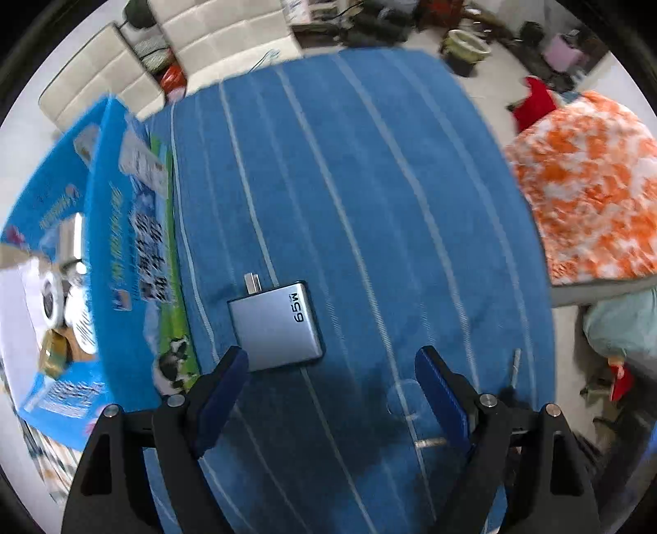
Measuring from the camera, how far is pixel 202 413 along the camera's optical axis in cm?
6.6

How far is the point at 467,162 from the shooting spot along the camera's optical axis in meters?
0.188

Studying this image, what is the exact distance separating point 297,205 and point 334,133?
7.6 cm

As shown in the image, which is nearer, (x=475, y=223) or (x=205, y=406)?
(x=205, y=406)

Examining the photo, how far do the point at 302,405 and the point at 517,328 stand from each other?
19.3cm

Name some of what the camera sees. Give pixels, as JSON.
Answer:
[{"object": "clear ring", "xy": [405, 401]}, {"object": "orange-and-white blanket", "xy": [587, 185]}, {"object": "open blue printed carton", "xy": [122, 246]}]

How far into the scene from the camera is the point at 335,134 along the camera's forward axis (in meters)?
0.194

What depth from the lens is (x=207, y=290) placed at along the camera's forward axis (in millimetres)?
185

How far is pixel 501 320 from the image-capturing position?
0.578ft

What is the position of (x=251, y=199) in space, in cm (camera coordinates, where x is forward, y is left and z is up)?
(19.1, 6.3, 6.6)

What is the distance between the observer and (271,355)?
0.171m

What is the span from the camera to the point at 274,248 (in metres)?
0.187

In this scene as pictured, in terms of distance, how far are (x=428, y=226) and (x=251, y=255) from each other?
13.9 cm

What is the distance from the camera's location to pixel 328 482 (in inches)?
6.65

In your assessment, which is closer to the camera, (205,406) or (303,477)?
(205,406)

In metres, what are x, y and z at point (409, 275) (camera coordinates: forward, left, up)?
(0.183, -0.060, 0.004)

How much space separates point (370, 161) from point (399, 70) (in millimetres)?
138
